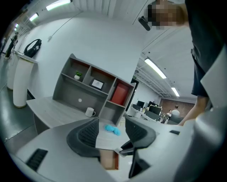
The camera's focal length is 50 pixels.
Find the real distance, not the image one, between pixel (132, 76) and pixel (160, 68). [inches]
87 inches
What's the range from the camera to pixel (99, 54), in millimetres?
660 millimetres
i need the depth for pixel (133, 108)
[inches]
132 inches
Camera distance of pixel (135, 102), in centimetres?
376 centimetres
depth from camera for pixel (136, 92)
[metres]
3.76 metres
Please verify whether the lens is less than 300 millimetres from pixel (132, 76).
no
